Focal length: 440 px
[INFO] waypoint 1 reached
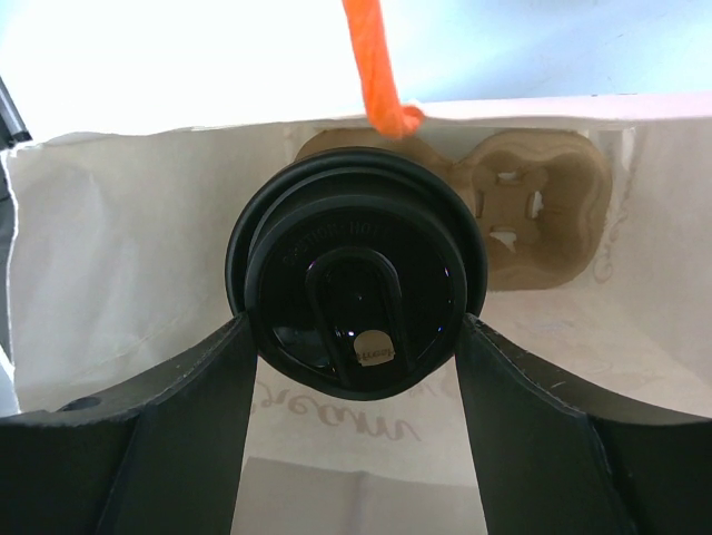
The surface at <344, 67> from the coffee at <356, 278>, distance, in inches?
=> 9.6in
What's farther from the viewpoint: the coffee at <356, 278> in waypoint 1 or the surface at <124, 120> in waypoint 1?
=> the surface at <124, 120> in waypoint 1
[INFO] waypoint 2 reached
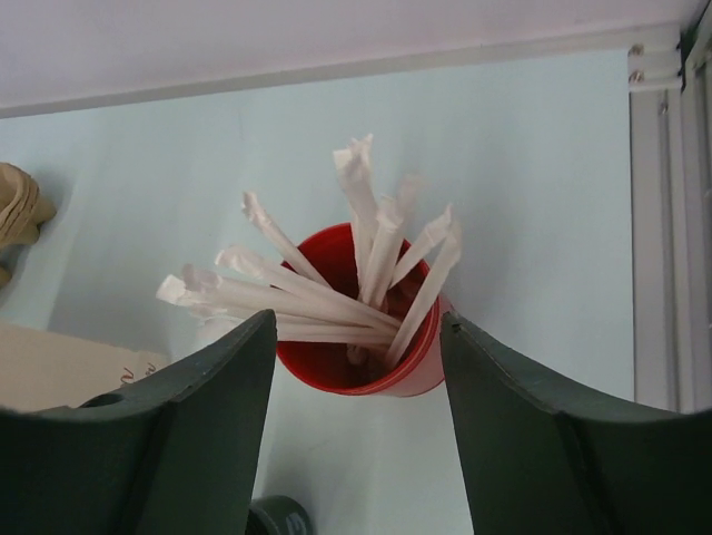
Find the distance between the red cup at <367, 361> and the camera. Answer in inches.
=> 15.2in
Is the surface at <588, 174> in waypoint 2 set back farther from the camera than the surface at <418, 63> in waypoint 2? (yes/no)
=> no
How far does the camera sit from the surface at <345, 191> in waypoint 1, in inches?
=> 5.0in
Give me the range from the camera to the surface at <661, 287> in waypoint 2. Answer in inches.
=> 13.9in
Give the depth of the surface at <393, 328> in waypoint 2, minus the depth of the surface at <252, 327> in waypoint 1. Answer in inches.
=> 7.0in
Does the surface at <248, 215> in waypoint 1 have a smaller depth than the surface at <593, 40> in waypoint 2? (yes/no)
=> yes
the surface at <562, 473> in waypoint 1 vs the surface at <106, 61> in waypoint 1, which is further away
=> the surface at <106, 61> in waypoint 1
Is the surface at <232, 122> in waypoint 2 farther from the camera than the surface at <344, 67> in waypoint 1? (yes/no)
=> yes
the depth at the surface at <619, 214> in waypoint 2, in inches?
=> 14.5in
